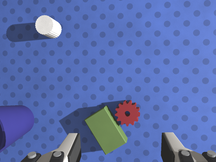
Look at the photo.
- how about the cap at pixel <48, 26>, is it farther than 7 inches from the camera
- Yes
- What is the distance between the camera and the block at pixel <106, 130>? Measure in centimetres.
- 27.8 centimetres
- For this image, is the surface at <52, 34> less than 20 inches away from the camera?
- Yes
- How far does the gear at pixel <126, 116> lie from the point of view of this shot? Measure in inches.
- 10.9 inches
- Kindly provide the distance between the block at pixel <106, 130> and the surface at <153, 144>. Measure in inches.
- 3.1 inches
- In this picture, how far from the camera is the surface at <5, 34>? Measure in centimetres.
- 33.0 centimetres
